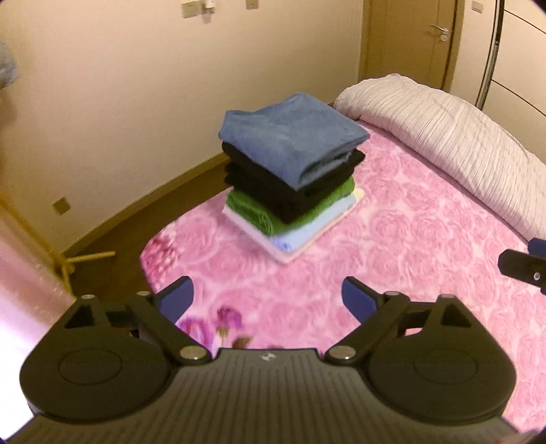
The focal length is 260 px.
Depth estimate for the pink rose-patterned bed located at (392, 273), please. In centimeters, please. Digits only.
55.0
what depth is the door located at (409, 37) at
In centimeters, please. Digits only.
142.7
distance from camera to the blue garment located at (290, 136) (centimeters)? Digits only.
47.8
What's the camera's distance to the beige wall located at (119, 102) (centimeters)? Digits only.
101.2
